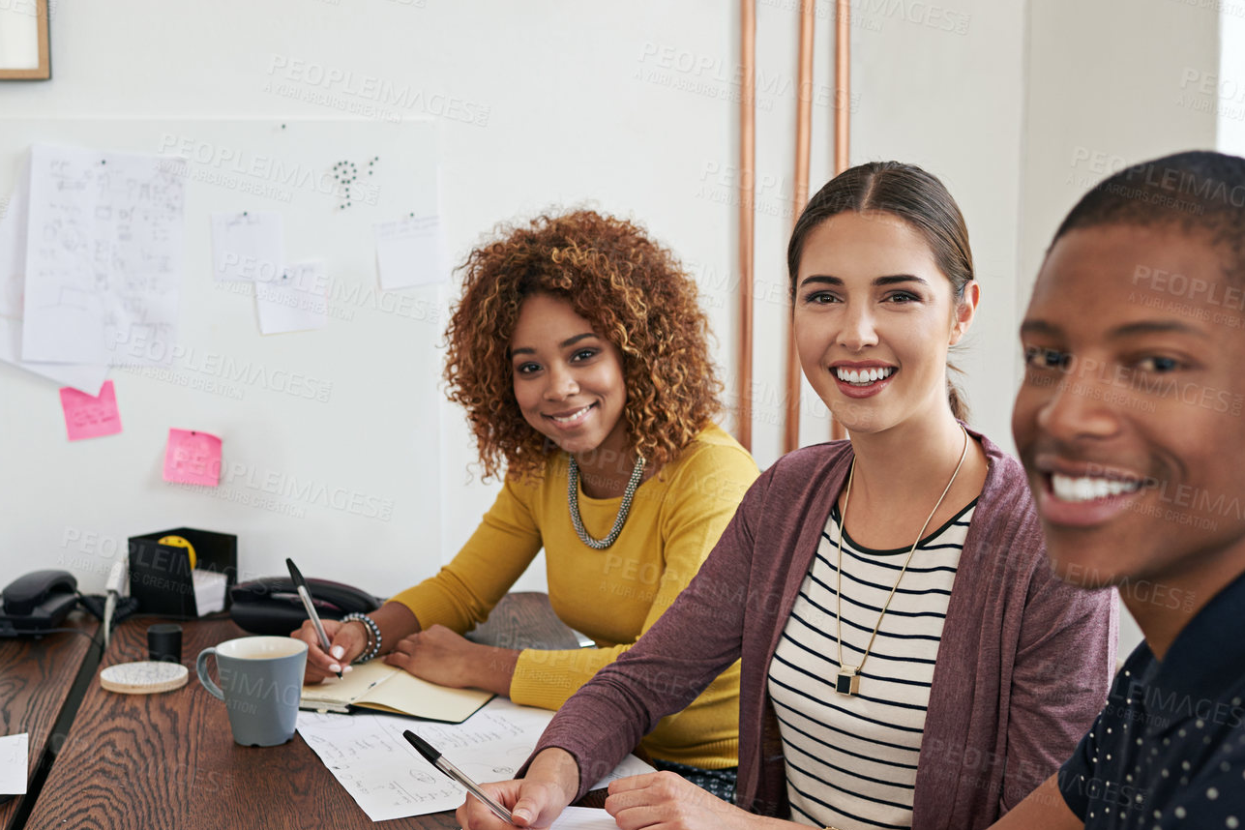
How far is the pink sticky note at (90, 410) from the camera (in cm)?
225.8
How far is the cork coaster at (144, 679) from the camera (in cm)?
166.0
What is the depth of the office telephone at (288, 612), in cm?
195.0
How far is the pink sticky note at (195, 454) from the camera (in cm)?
229.1
